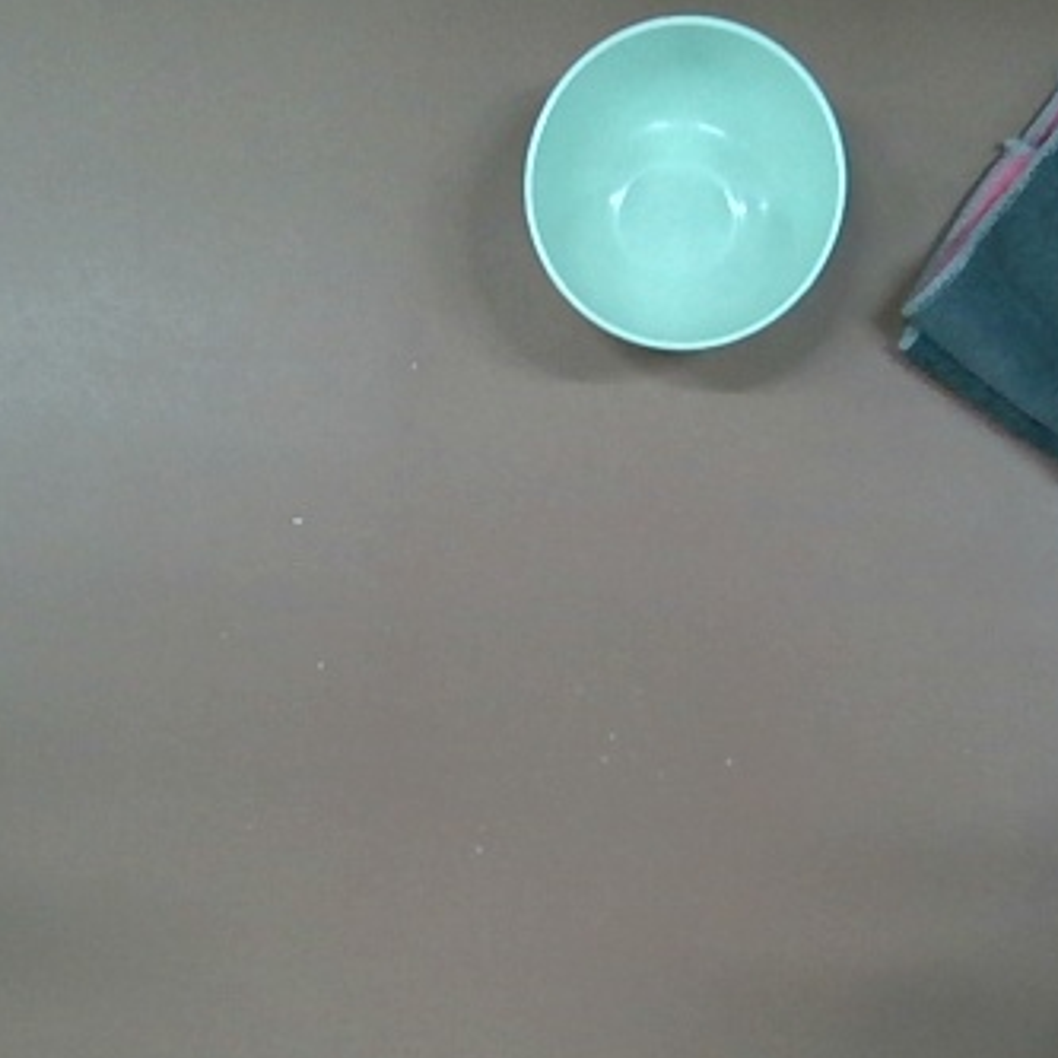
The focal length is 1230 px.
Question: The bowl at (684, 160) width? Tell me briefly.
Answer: Side to side, the width of the bowl at (684, 160) is about 12.1 centimetres.

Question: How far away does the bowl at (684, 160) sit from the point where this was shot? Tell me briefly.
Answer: The bowl at (684, 160) lies at roughly 49.1 centimetres from the camera.

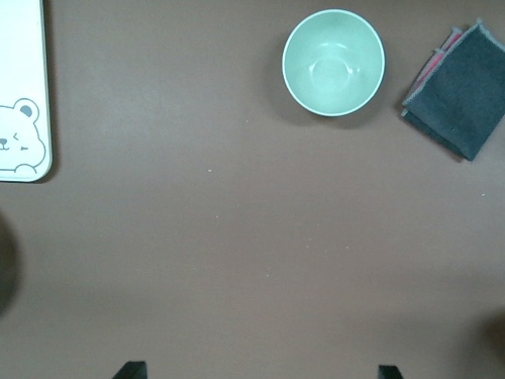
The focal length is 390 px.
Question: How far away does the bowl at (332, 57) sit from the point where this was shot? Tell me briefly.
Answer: The bowl at (332, 57) lies at roughly 49.1 centimetres from the camera.

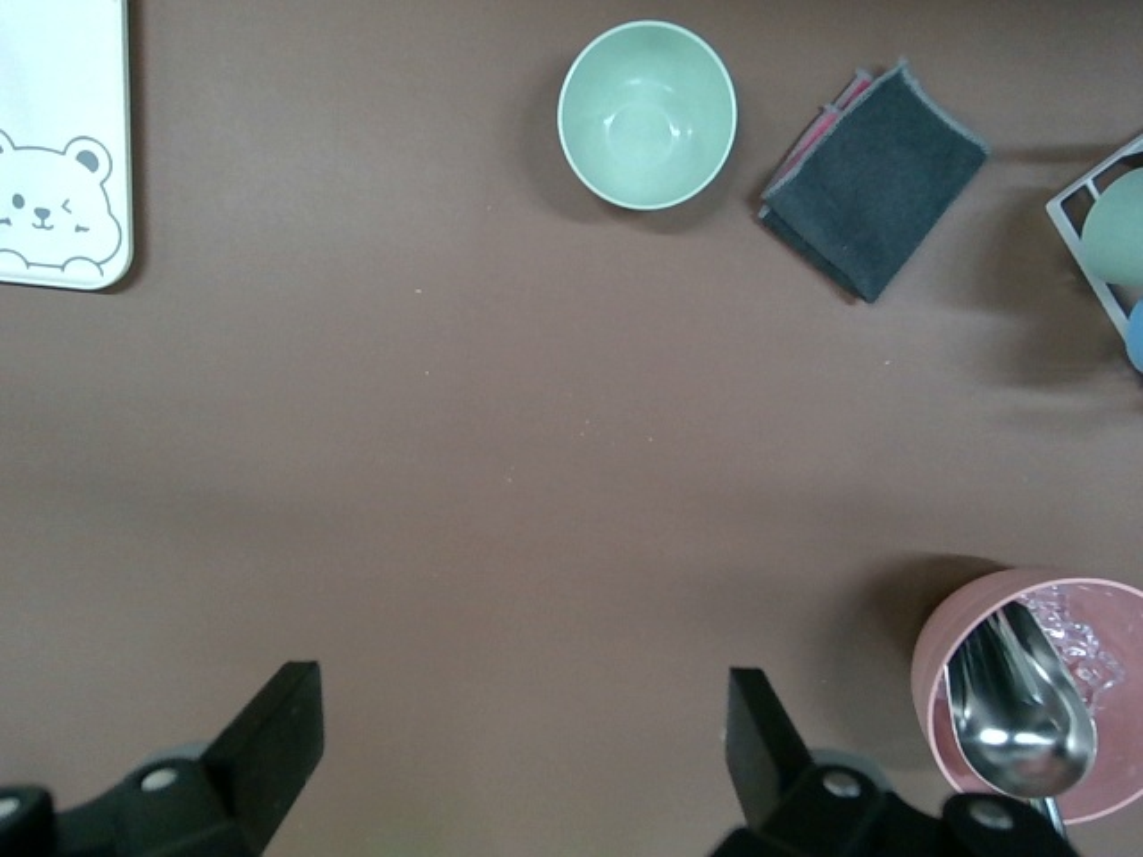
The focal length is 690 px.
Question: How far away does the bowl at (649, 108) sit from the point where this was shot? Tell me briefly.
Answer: The bowl at (649, 108) lies at roughly 49.5 centimetres from the camera.

